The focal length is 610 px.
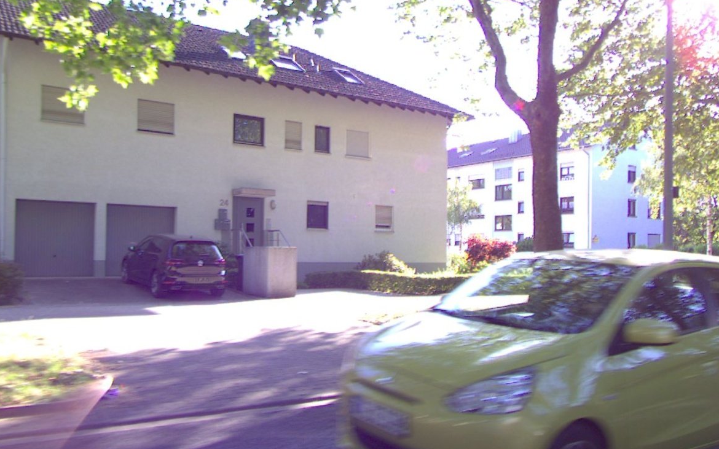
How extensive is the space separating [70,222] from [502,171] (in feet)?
155

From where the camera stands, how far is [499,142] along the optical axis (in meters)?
61.3

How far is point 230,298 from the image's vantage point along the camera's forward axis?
13253 mm

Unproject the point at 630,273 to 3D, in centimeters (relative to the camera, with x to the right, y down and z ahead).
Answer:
(233, 41, 543)

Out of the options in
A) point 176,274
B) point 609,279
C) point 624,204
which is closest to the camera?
point 609,279

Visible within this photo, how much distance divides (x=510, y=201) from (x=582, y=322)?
55136mm

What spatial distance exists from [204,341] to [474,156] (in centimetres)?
5513

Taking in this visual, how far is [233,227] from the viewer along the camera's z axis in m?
20.2

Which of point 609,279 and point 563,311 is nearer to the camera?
point 563,311

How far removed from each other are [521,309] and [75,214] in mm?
16212

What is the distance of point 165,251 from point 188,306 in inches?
103

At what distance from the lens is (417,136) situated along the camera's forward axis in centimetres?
2531

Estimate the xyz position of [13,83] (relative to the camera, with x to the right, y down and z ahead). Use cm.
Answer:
(-967, -378, 1631)

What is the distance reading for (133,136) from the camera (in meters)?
18.2

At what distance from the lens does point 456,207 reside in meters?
40.4

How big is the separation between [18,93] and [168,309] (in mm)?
9542

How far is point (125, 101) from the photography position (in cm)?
1810

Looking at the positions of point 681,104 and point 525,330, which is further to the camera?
point 681,104

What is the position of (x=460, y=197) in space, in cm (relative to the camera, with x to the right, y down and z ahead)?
(659, -170, 4071)

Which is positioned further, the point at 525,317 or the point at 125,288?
the point at 125,288

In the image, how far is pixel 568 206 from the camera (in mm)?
52938

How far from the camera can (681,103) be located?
19543mm

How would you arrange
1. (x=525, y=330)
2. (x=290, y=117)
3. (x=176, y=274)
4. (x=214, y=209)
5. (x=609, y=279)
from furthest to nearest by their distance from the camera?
(x=290, y=117) → (x=214, y=209) → (x=176, y=274) → (x=609, y=279) → (x=525, y=330)
